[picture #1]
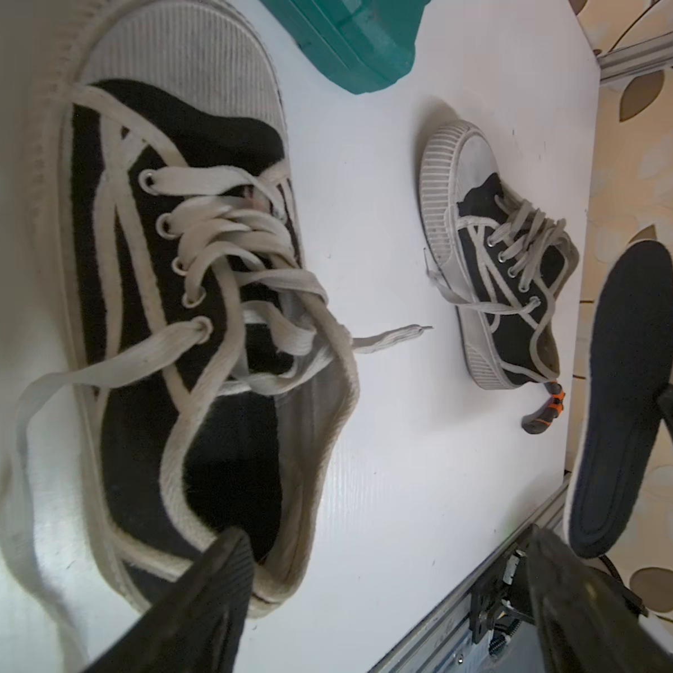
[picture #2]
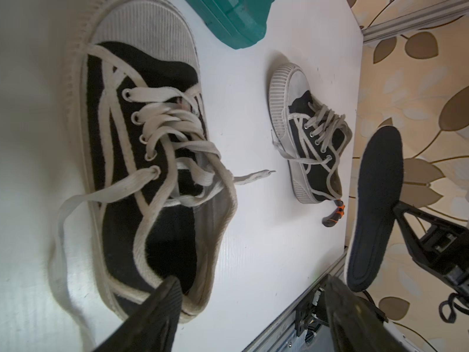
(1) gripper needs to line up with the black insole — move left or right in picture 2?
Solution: right
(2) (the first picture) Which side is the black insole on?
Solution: right
